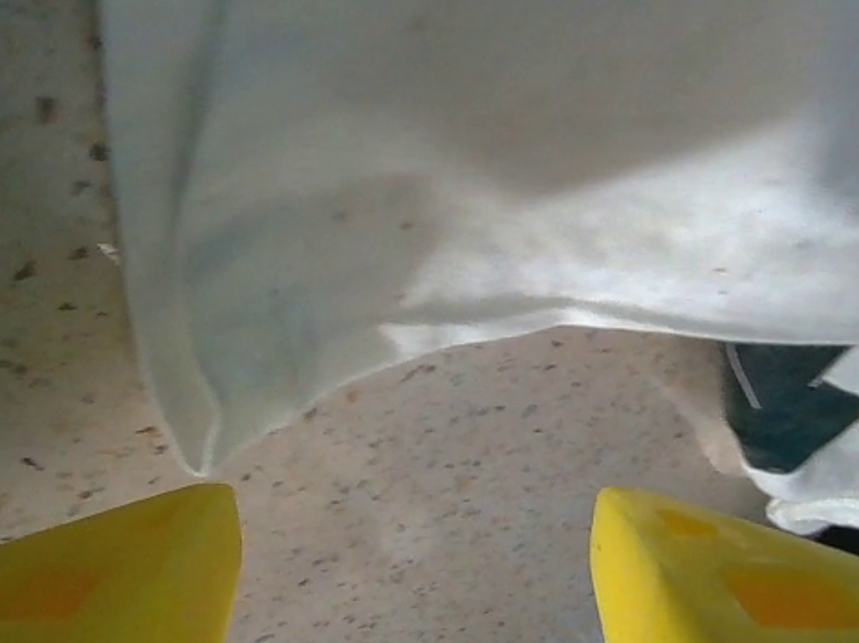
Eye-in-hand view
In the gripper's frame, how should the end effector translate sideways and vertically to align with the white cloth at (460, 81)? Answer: 0.6 centimeters right, 5.0 centimeters up
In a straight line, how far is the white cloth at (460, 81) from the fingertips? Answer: ~5.9 centimeters
